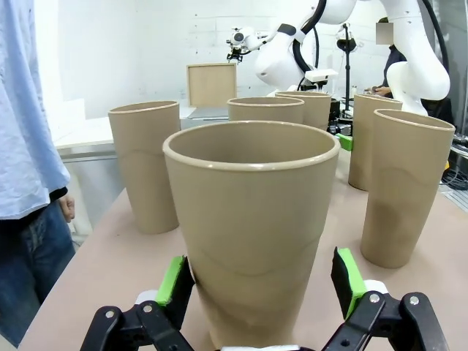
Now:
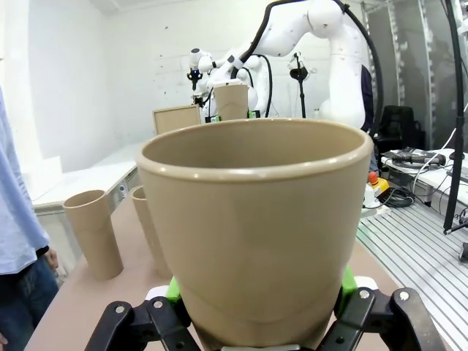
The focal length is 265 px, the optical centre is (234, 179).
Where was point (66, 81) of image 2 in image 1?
[96, 28]
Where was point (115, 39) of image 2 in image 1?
out of view
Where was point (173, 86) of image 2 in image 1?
[206, 47]
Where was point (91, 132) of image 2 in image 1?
[117, 84]
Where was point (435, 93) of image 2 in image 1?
out of view
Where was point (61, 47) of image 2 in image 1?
out of view
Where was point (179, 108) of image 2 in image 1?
[215, 65]
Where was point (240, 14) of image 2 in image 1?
out of view
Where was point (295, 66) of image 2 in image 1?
[343, 37]
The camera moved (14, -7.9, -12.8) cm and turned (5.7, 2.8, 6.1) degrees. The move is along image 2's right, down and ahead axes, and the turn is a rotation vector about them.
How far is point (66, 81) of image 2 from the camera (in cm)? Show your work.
In image 1: (96, 28)
Lens distortion: too large to triangulate
Depth ~ 189.8 cm
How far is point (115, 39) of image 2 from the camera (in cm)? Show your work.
In image 1: out of view, so can't triangulate
Depth ~ 285.2 cm
